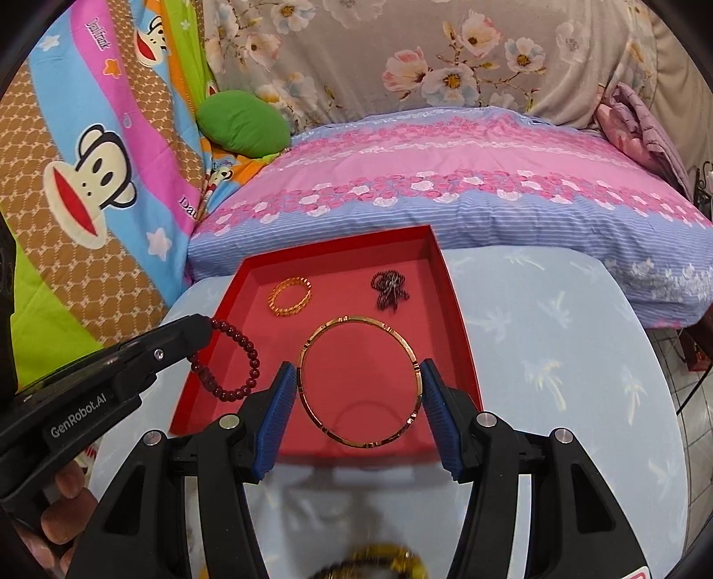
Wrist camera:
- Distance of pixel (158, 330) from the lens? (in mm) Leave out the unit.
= 108
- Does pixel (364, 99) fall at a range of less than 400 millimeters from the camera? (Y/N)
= N
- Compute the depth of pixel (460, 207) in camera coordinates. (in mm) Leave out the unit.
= 342
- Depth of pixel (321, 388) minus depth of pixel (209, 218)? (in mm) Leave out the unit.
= -293
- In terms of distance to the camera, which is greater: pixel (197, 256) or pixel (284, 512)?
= pixel (197, 256)
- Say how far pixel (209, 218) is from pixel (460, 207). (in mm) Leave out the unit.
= 508
